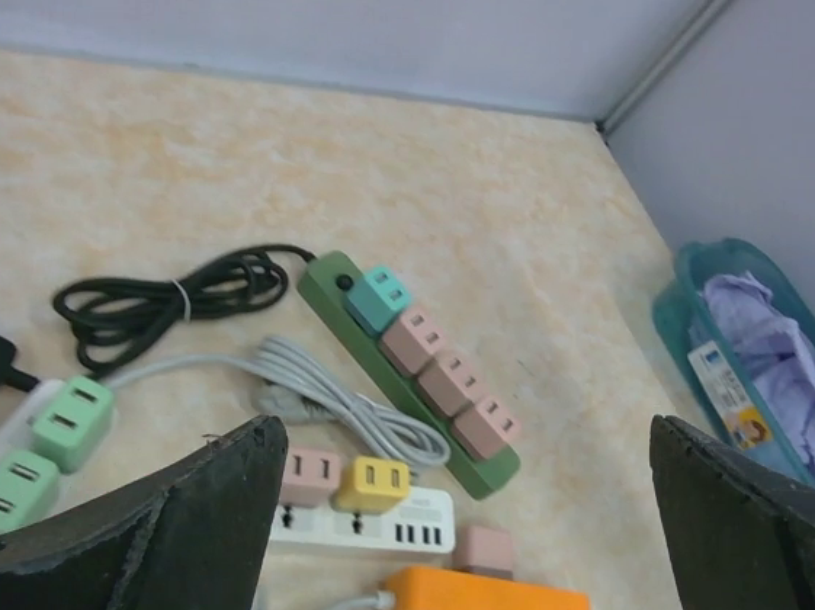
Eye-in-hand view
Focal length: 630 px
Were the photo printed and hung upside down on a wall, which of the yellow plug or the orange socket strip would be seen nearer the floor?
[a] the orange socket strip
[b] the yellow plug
b
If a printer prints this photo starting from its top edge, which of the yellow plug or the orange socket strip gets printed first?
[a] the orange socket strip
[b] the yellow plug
b
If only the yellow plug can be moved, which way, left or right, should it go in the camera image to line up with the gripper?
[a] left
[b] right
b
